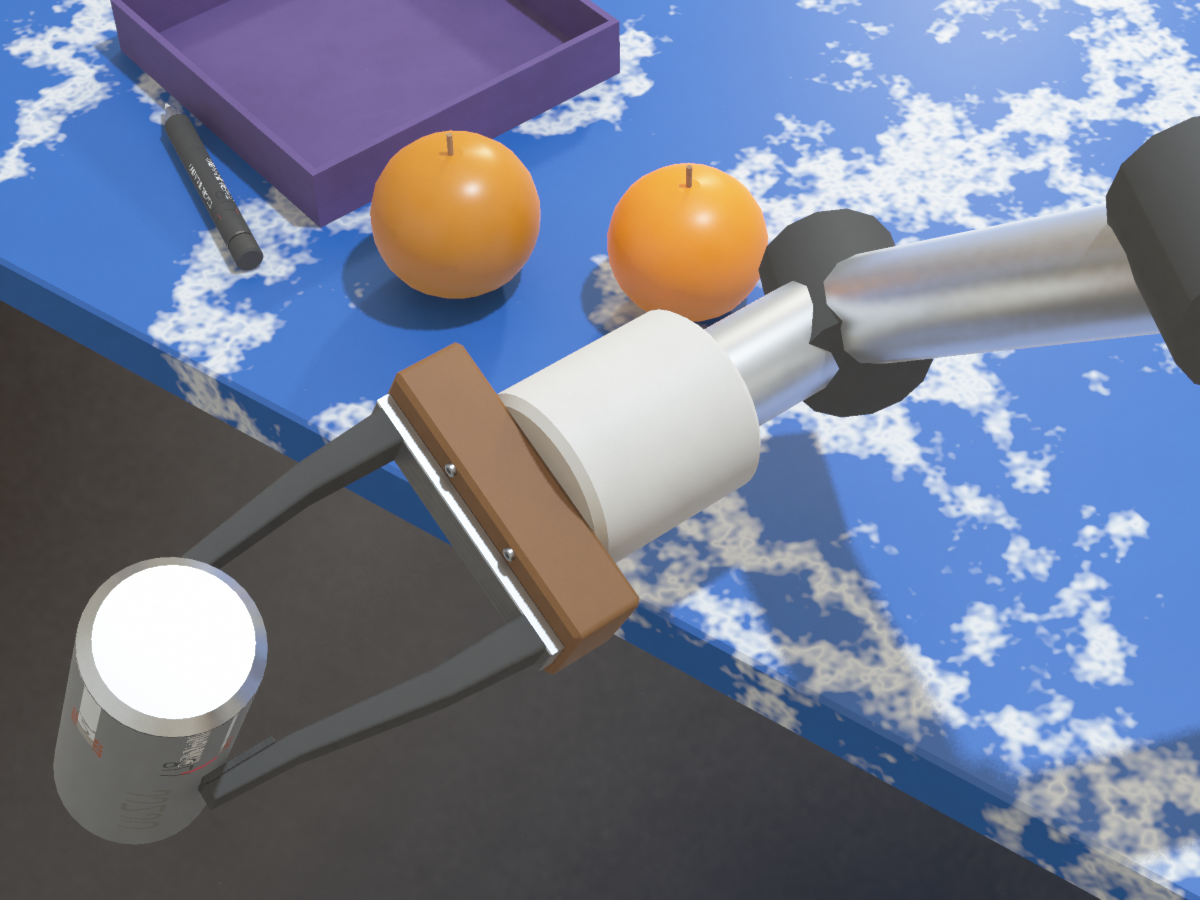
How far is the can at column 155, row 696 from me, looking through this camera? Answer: 23.2 inches
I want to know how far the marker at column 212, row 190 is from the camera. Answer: 37.8 inches
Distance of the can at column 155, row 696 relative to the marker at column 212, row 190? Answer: 16.4 inches
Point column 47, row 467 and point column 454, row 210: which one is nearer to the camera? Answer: Point column 454, row 210
